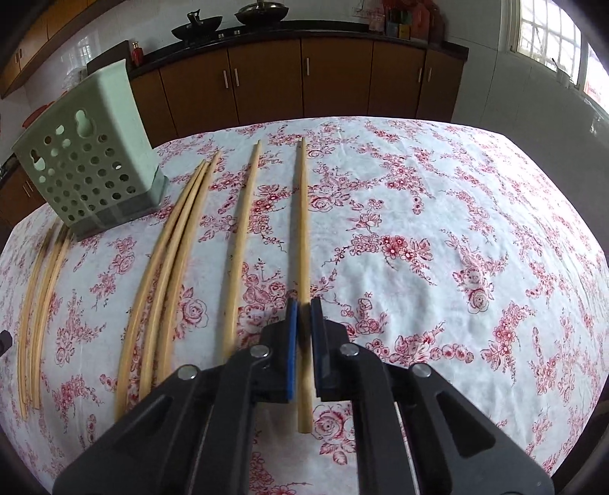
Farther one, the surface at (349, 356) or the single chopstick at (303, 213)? single chopstick at (303, 213)
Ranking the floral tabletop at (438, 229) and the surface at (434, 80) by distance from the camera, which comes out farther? surface at (434, 80)
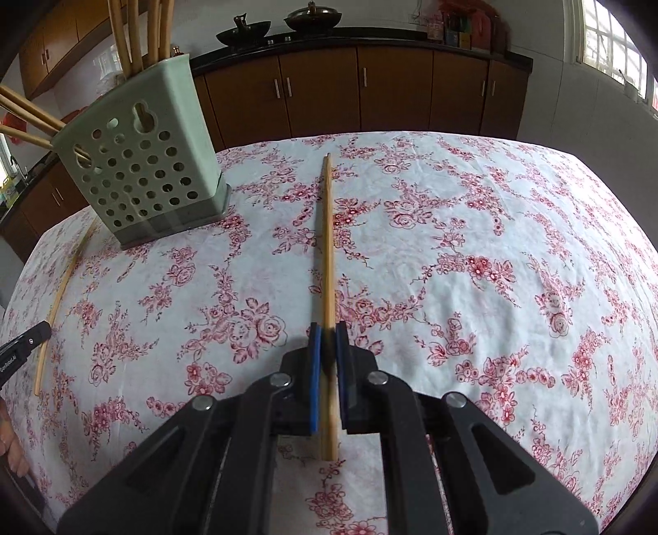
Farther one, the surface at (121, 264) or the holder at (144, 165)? surface at (121, 264)
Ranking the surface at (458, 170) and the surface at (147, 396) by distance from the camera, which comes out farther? surface at (458, 170)
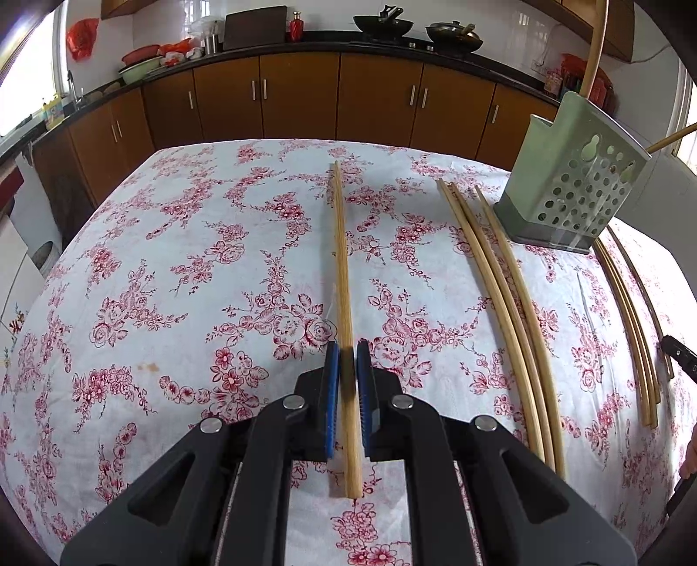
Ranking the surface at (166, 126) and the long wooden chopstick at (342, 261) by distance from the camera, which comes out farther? surface at (166, 126)
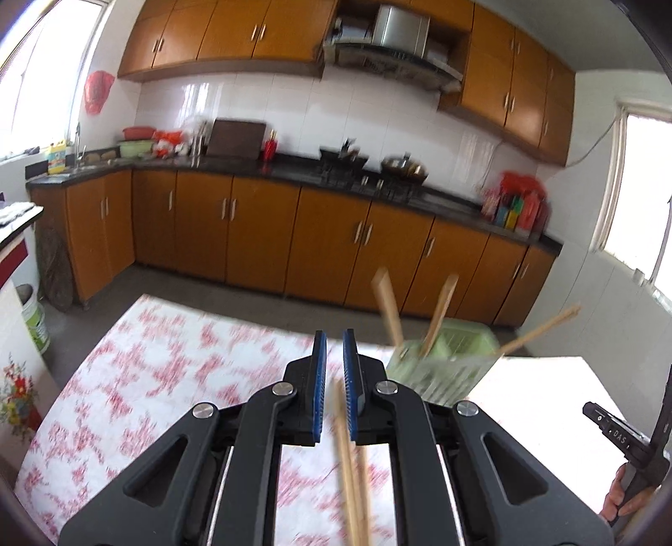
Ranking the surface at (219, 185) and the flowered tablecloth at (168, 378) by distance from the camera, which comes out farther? surface at (219, 185)
